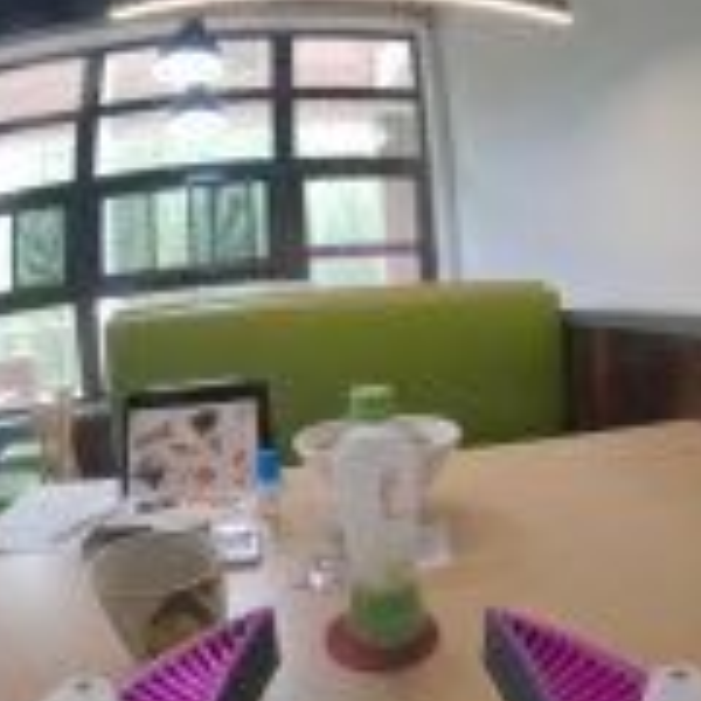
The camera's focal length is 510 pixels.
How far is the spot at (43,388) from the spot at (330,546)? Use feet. 10.6 feet
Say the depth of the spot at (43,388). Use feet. 9.9 feet
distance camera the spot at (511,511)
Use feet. 1.9 feet
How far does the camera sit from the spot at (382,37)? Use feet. 12.2 feet
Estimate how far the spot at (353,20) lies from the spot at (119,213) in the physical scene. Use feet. 7.6 feet
